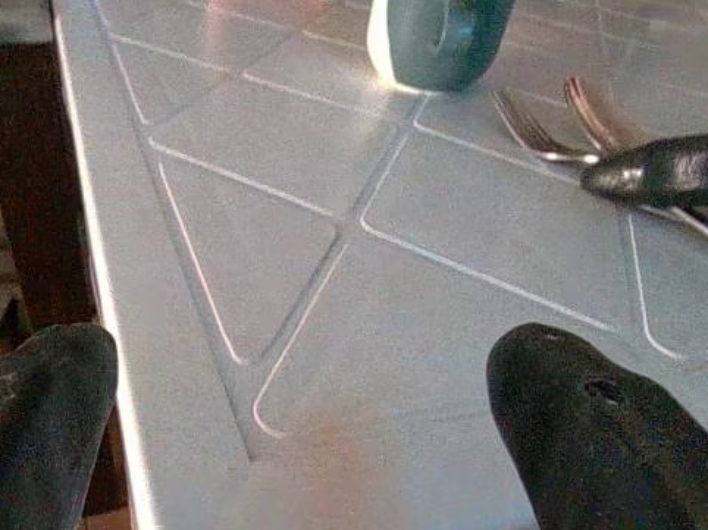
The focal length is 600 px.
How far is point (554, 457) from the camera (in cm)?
8.1
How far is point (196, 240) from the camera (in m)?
0.207
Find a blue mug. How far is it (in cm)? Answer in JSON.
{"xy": [438, 24], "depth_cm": 30.5}
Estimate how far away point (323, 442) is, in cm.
14.5
